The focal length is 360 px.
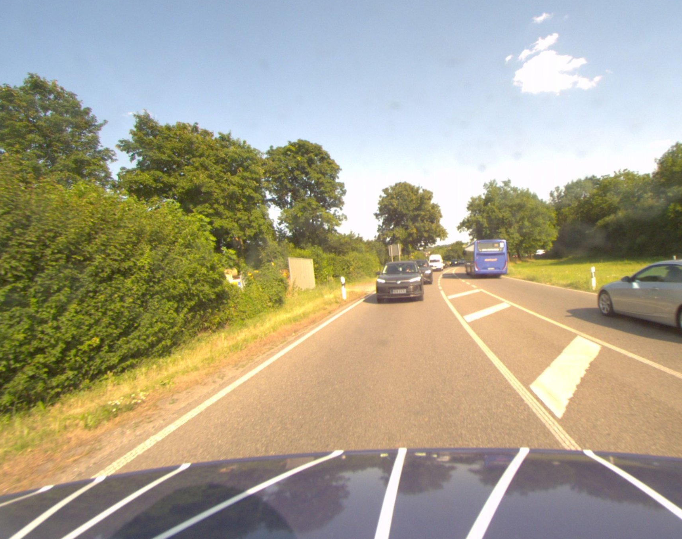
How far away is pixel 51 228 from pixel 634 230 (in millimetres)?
69601

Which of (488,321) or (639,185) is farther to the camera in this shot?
(639,185)

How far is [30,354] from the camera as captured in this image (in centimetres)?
530

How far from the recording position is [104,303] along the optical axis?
6100 millimetres

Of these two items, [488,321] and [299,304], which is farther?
[299,304]

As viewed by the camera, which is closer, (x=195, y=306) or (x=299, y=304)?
(x=195, y=306)

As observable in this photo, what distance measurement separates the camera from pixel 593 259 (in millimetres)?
56327

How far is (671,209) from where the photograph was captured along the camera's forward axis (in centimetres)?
3961

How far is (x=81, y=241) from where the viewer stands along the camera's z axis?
6.30 m

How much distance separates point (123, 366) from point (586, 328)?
9.05 metres

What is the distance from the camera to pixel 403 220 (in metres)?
56.1

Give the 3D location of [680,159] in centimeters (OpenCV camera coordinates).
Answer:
(4371, -1417, 3949)

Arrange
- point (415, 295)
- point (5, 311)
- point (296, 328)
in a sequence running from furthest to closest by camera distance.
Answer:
point (415, 295) > point (296, 328) > point (5, 311)

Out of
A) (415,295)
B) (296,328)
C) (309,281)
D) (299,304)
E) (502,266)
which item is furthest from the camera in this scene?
(309,281)

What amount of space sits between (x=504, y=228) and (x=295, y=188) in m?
36.4

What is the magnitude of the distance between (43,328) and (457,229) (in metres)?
63.7

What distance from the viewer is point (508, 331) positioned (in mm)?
7658

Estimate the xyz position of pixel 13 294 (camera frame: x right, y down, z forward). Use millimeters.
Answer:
(-3928, 303, 5241)

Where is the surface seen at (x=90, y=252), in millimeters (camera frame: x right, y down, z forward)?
(-3595, -256, 6077)

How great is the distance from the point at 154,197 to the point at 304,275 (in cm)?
1698

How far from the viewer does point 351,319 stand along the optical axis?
1105 cm

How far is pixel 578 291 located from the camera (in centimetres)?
1471

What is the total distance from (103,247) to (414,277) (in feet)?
33.3
